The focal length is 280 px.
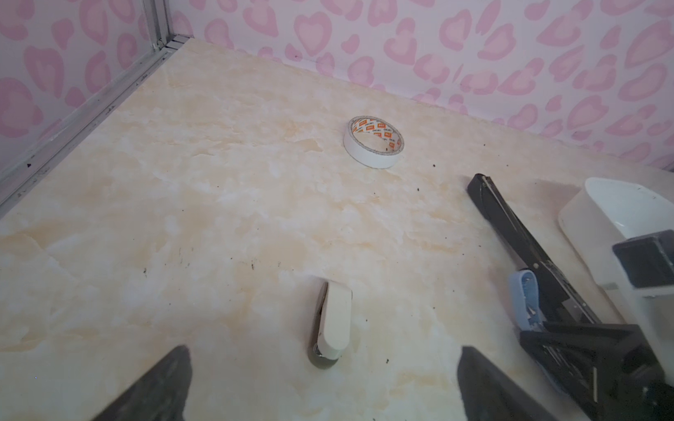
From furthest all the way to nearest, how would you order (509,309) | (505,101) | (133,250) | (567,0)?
(505,101), (567,0), (509,309), (133,250)

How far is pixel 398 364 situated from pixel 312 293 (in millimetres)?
98

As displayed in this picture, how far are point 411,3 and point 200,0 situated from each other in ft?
1.281

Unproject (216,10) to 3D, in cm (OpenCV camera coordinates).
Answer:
(-23.1, -35.9, 50.9)

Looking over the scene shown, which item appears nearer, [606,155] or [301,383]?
[301,383]

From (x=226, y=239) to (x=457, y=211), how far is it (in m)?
0.314

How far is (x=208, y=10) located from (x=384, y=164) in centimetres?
44.4

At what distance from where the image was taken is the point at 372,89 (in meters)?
0.565

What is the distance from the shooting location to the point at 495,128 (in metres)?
0.598

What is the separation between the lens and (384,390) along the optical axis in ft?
0.788

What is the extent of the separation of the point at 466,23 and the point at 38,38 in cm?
64.9

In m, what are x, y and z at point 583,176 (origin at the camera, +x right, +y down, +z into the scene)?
(0.477, -0.063, 0.565)

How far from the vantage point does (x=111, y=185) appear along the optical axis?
0.284m

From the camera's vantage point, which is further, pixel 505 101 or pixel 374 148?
pixel 505 101

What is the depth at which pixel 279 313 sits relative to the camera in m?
0.254

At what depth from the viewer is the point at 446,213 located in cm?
39.7

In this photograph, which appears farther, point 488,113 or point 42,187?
point 488,113

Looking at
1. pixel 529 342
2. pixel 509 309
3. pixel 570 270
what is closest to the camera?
pixel 529 342

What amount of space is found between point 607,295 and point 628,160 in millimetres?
528

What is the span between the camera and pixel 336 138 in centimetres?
43.5

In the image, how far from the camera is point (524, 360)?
29.3 centimetres

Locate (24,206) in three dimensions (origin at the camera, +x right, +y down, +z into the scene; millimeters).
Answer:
(-297, -3, 245)

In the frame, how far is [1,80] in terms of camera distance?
286 millimetres
